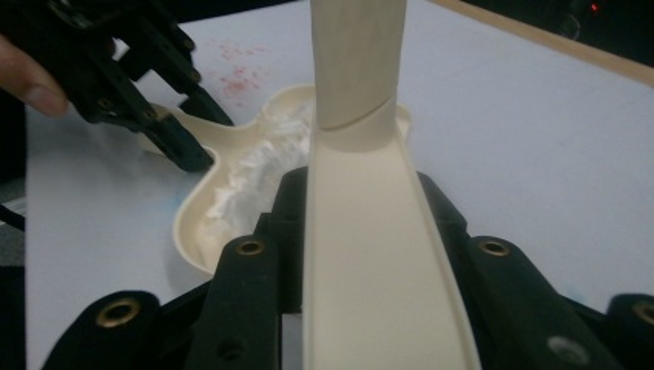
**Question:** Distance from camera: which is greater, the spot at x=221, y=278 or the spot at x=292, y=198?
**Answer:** the spot at x=292, y=198

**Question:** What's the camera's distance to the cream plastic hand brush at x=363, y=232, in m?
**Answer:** approximately 0.077 metres

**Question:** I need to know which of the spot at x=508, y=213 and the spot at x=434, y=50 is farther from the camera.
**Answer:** the spot at x=434, y=50

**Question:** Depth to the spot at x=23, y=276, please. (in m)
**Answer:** approximately 0.193 metres

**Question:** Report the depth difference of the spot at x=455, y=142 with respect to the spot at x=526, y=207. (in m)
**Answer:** approximately 0.046 metres

